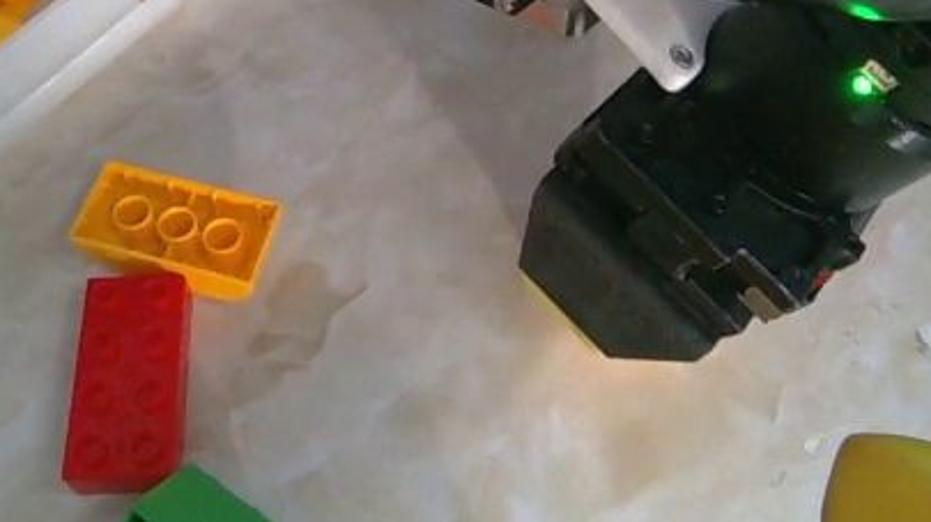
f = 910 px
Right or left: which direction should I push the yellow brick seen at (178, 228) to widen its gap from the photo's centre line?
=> Left
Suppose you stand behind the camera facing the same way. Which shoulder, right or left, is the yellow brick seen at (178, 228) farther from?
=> Right
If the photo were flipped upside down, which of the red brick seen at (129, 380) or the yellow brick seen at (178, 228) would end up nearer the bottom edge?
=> The yellow brick
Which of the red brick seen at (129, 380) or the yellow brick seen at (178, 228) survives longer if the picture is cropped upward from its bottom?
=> The yellow brick
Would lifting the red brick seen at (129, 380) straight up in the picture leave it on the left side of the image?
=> Yes
